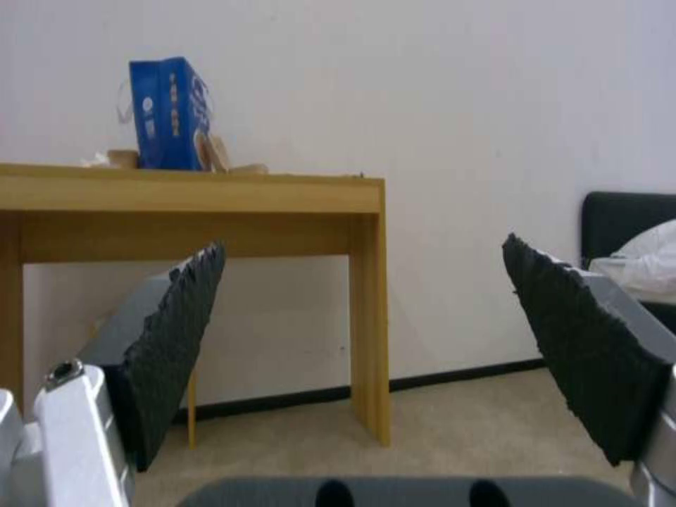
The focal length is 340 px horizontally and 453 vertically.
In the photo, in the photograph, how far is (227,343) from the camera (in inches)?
62.99

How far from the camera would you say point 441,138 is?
1882 millimetres

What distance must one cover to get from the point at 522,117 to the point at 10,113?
2525 mm

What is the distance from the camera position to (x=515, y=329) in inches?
78.50

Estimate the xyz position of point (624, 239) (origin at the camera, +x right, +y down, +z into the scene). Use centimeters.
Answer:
(180.6, -8.2, 219.7)

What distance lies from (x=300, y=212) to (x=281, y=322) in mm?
519

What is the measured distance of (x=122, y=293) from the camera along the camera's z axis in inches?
57.53

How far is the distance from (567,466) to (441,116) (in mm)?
1339

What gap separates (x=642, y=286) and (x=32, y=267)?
2.945 m

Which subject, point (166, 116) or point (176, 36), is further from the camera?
point (176, 36)

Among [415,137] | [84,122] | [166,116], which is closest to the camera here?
[166,116]

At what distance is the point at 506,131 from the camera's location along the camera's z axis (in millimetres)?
2002

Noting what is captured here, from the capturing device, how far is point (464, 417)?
150.3 centimetres

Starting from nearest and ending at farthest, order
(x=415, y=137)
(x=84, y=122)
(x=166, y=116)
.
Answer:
(x=166, y=116) < (x=84, y=122) < (x=415, y=137)

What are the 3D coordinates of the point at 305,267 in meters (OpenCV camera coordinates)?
(-0.178, 0.042, 1.711)

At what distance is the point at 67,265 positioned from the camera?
4.729 ft

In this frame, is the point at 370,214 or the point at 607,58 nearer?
the point at 370,214

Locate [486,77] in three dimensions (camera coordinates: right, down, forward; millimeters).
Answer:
(828, -772, 1963)

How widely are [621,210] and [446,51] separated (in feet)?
4.605

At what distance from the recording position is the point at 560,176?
2113mm

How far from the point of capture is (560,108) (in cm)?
211.1

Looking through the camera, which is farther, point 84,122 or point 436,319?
point 436,319

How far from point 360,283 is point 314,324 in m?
0.341
